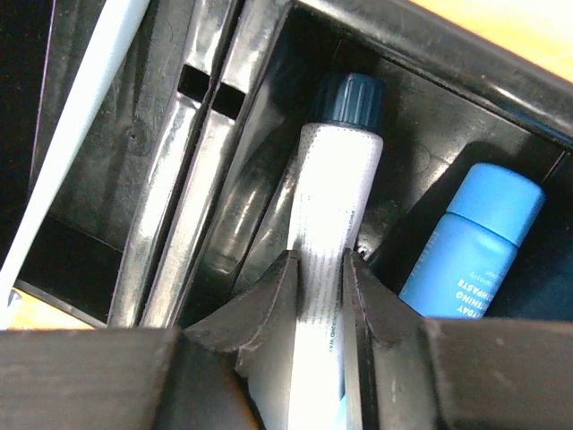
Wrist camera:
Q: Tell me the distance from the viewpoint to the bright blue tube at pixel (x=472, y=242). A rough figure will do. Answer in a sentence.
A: From the viewpoint of this photo, the bright blue tube at pixel (x=472, y=242) is 12cm away.
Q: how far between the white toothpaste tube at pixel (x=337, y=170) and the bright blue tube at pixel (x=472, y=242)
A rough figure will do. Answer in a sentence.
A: The direct distance between the white toothpaste tube at pixel (x=337, y=170) and the bright blue tube at pixel (x=472, y=242) works out to 5cm.
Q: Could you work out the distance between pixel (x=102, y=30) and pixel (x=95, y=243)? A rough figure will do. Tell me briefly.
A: The distance from pixel (x=102, y=30) to pixel (x=95, y=243) is 11cm.
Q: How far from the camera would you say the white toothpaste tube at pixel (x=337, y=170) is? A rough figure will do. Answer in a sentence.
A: The white toothpaste tube at pixel (x=337, y=170) lies at roughly 13cm from the camera.
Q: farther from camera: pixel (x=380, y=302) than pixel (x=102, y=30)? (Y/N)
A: N
